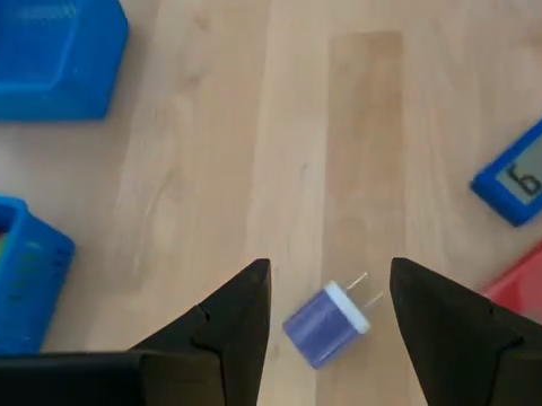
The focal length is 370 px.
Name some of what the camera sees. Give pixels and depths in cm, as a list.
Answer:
- small purple plug adapter [325,323]: 16.7 cm

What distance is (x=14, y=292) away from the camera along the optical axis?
0.666 feet

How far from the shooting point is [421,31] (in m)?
0.241

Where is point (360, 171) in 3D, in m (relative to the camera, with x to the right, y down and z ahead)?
(0.055, -0.019, 0.219)

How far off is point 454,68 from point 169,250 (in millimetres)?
215

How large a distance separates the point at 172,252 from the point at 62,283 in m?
0.075

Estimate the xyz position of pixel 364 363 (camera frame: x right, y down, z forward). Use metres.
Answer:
(0.048, 0.084, 0.185)

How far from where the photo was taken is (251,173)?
23.7cm

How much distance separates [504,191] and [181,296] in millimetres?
189

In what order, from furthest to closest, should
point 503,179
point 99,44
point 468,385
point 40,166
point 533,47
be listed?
point 40,166 → point 99,44 → point 533,47 → point 503,179 → point 468,385

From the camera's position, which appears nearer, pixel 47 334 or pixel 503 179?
pixel 503 179

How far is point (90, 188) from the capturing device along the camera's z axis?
261 mm

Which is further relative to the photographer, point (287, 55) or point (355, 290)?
point (287, 55)

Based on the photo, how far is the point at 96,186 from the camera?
260mm

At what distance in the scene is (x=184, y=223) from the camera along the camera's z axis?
0.772ft

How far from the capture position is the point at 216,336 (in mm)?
63

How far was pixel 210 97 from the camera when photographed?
0.263 metres

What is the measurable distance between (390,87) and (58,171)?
9.43 inches
